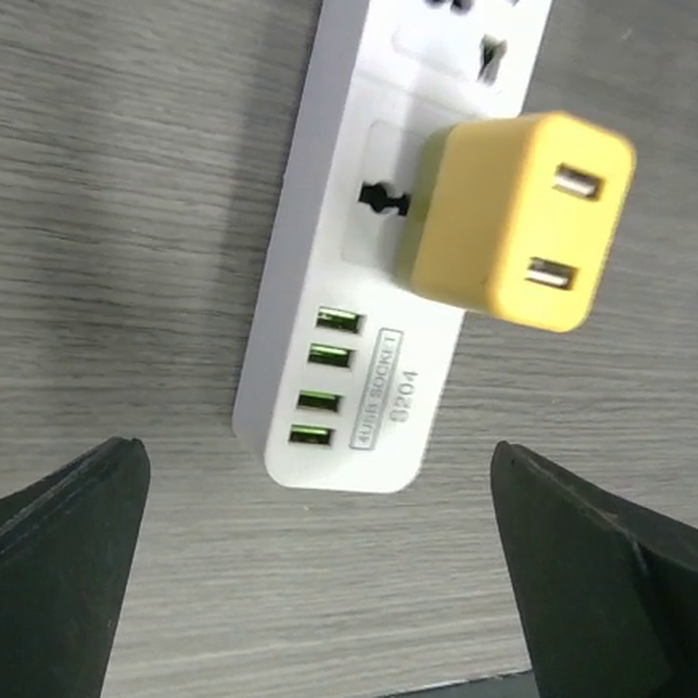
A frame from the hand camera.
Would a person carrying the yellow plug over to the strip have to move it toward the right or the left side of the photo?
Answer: left
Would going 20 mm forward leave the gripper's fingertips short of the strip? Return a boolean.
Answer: True
